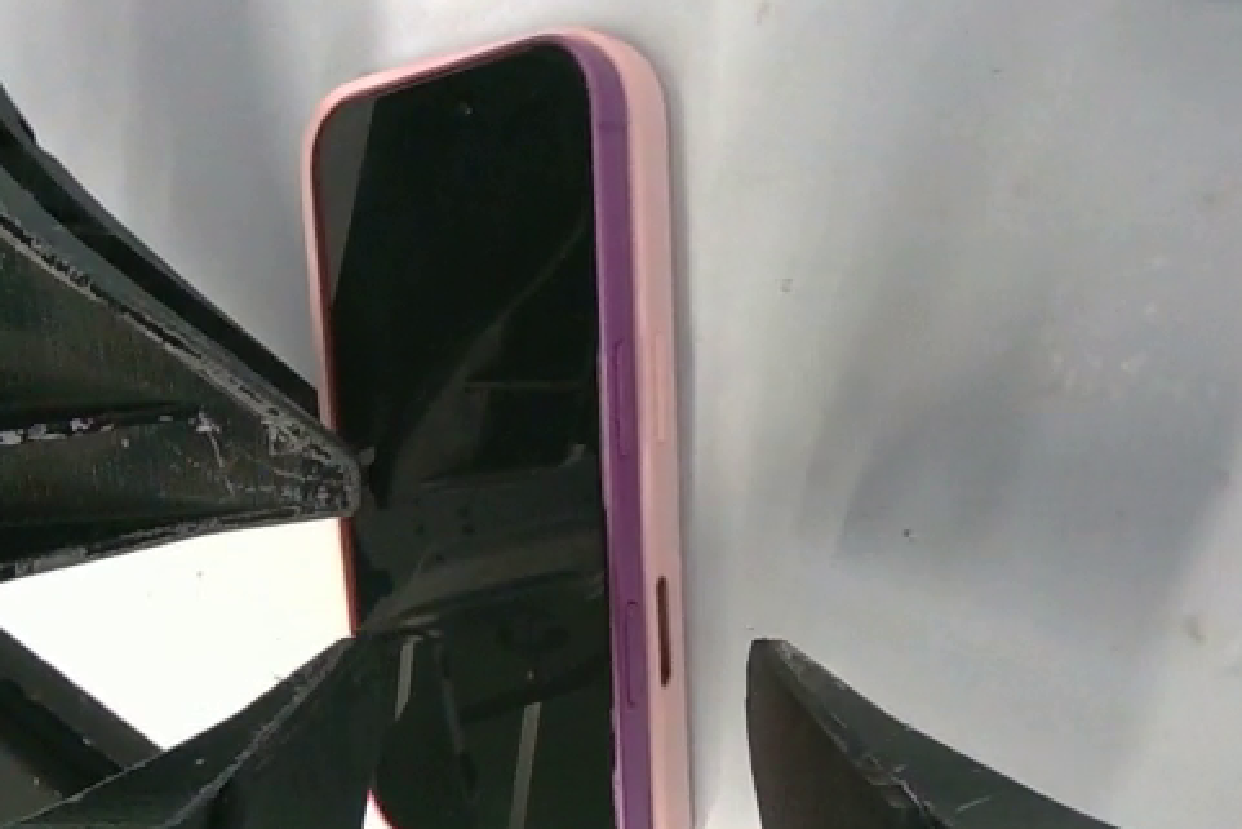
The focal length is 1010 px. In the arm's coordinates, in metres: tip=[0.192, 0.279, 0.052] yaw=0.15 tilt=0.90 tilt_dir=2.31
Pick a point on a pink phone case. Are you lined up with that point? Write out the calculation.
Pink phone case: pixel (646, 608)
Spot straight below the gripper: (641, 625)
Gap right in the image ≈ 0.000 m
Gap up in the image ≈ 0.003 m
Image right, in the arm's axes = (cos(yaw), sin(yaw)) = (cos(0.15), sin(0.15)) = (0.989, 0.149)
Image up, in the arm's axes = (-sin(yaw), cos(yaw)) = (-0.149, 0.989)
Move = gap right × image right + gap up × image up = 0.000 × (0.989, 0.149) + 0.003 × (-0.149, 0.989) = (0.000, 0.003) m
Goal = tip + move = (0.192, 0.279) + (0.000, 0.003) = (0.192, 0.282) m
Distance to move = √(0.000² + 0.003²) = 0.003 m
Lined up (within 0.02 m)? 0.003 < 0.02, so yes
